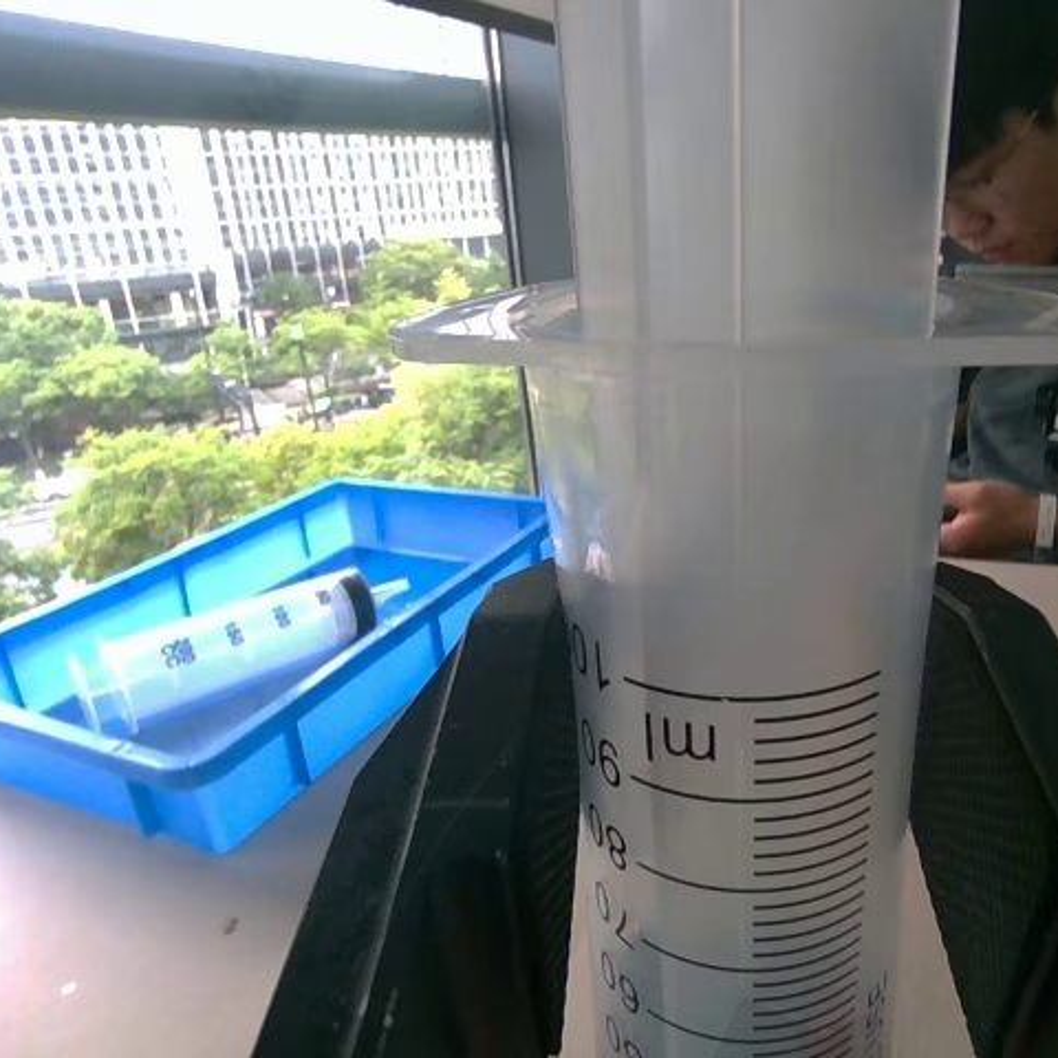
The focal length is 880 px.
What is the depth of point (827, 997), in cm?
8.5
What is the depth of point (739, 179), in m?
0.063
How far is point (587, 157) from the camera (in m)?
0.068
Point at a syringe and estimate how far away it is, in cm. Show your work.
Location: (157, 673)
Opposite edges: (233, 604), (256, 683)
Size in pixels = √((256 - 233)² + (683 - 604)²) = 82 px
Real size ≈ 4.2 cm
Distance = focal length × real size / size in pixels = 880 × 4.2 / 82 = 45.1 cm
